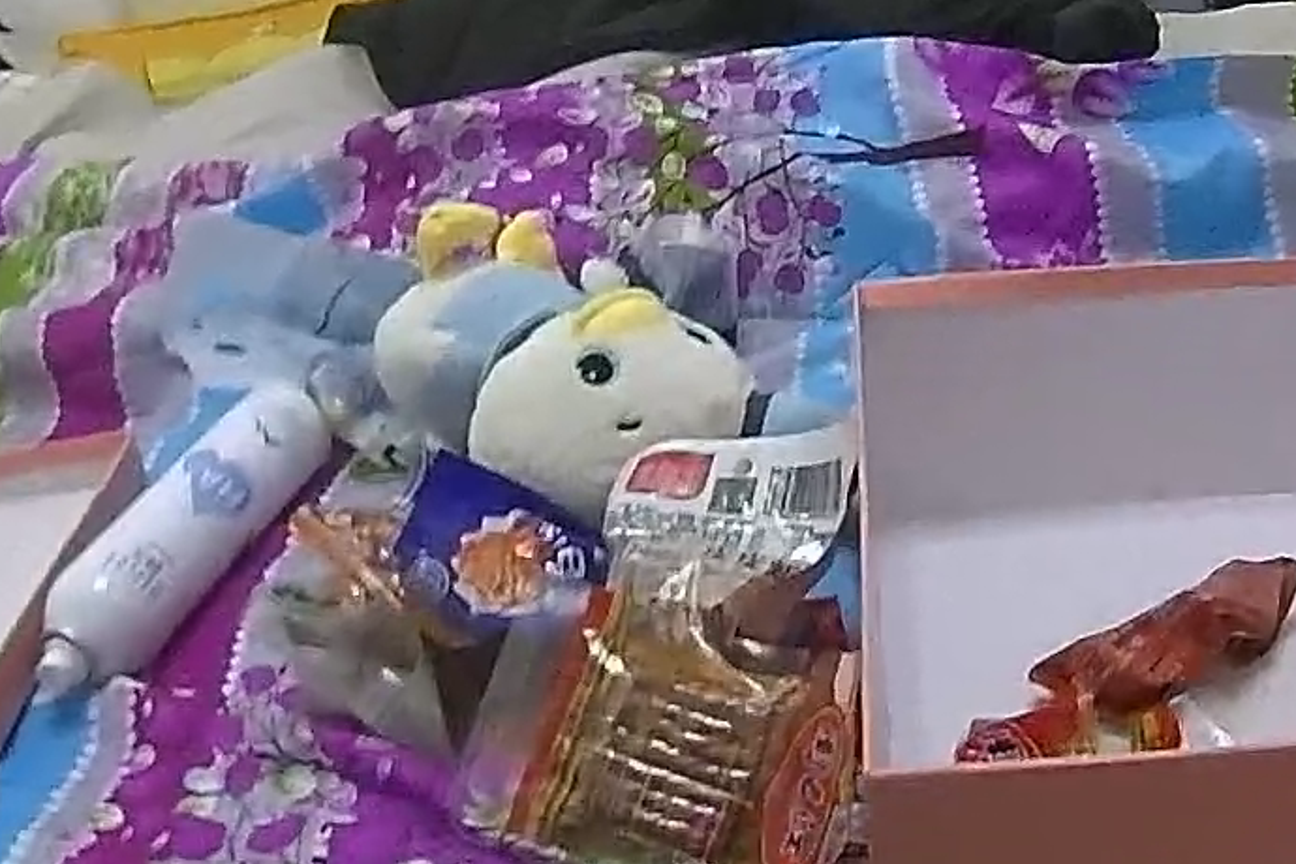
[request] Sweeping across the picture rightward, which of the plush toy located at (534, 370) or the white spray bottle located at (126, 592) gets touched last?
A: the white spray bottle
B: the plush toy
[reply] B
[request] From the viewpoint of someone standing in front of the camera but facing toward the lens, on which side, left or right, does the plush toy sit relative to the white spray bottle located at (126, 592)?
A: left
B: right
[reply] A
[request] If the items were numbered upward starting from the bottom of the picture, which of the white spray bottle located at (126, 592) or the plush toy gets the larger number?
A: the plush toy
B: the white spray bottle
[reply] A
[request] If a waterline drawn on the image rose steadily from its bottom edge, which of the plush toy or the white spray bottle located at (126, 592) would it reach first?
A: the plush toy
B: the white spray bottle
[reply] B
